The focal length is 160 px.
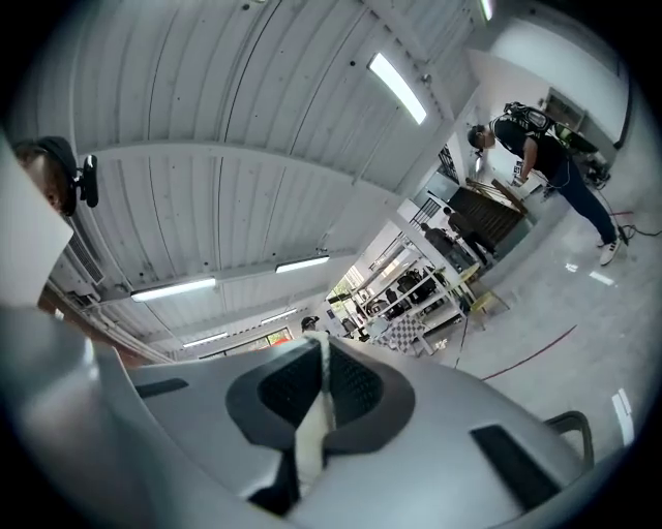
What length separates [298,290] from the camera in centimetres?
464.9

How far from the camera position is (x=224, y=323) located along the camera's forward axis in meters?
3.338

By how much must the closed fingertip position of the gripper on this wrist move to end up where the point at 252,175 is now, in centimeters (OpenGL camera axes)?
(-84.5, 102.0, -142.8)

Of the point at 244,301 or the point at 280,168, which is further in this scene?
the point at 244,301

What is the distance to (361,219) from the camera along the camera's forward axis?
3.424 m

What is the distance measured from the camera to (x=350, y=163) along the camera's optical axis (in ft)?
6.824

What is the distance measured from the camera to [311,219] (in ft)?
8.613

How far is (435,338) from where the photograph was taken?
232.8cm

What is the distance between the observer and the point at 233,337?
4.420 metres

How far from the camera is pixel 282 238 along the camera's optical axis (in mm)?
2605

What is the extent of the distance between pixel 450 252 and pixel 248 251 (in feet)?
13.101

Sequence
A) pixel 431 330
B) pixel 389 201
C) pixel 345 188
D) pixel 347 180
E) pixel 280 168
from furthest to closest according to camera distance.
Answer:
pixel 389 201, pixel 431 330, pixel 345 188, pixel 347 180, pixel 280 168

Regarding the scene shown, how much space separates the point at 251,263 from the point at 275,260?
473 millimetres

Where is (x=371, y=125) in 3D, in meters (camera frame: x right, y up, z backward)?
(0.595, 1.845, -1.689)

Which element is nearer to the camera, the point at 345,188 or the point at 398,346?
the point at 398,346

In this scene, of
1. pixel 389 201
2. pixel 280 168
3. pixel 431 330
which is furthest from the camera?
pixel 389 201

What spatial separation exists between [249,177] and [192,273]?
177.1 cm

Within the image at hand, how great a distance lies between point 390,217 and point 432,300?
6.579 ft

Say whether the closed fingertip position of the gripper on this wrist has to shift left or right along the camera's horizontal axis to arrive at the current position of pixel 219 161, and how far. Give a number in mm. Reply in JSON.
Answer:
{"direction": "left", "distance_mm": 1075}

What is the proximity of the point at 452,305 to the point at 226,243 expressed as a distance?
4.079 metres

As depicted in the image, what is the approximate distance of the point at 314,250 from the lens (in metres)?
3.455

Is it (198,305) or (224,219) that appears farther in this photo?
(198,305)

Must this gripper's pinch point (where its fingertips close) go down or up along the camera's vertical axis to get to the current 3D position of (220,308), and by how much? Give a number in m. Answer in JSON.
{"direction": "down", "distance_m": 1.070}

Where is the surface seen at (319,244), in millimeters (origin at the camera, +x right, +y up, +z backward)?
(-199, 349, -3351)

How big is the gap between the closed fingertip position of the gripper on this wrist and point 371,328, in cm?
241.0

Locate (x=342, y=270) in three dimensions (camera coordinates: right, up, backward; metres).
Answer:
(0.464, -0.312, -4.908)

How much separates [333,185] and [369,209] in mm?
1288
